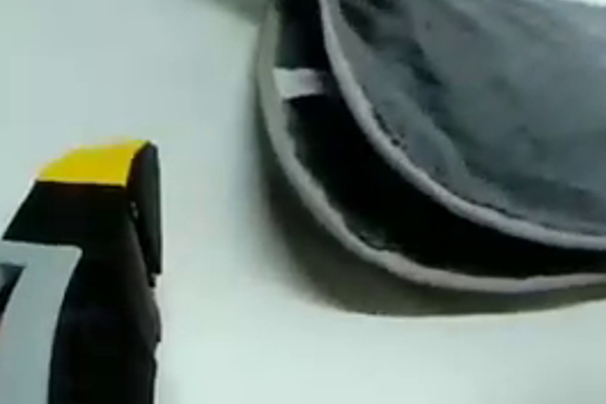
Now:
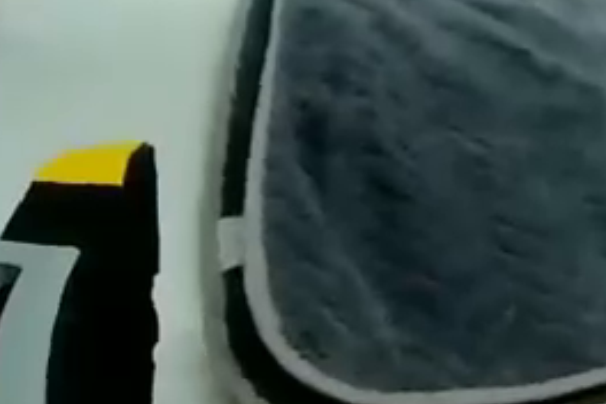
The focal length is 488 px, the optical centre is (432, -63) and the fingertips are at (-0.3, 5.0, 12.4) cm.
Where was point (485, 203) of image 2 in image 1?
[511, 108]
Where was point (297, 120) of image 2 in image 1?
[349, 17]
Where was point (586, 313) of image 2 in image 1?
out of view
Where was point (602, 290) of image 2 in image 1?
out of view
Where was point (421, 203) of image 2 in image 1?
[462, 92]
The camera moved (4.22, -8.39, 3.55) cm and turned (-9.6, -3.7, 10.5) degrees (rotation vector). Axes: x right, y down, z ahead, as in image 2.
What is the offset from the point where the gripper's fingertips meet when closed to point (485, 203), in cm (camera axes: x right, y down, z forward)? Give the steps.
Same point in image 1: (511, 108)
Lens distortion: too large to triangulate
Depth by eye ≈ 19.3 cm
Right of the camera ≈ 2.3 cm
Down from the camera ≈ 11.8 cm
Offset = (right, down, depth) − fingertips = (2.3, 11.8, 19.3) − (-0.3, 5.0, 12.4) = (2.6, 6.8, 6.9) cm
Between the fingers? no
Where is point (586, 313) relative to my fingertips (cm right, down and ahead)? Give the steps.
Same point in image 1: out of view, so can't triangulate
Depth by eye ≈ 13.9 cm
Right of the camera ≈ 5.9 cm
Down from the camera ≈ 14.4 cm
Offset = (right, down, depth) − fingertips = (5.9, 14.4, 13.9) − (-0.3, 5.0, 12.4) = (6.2, 9.4, 1.5) cm
Between the fingers? no
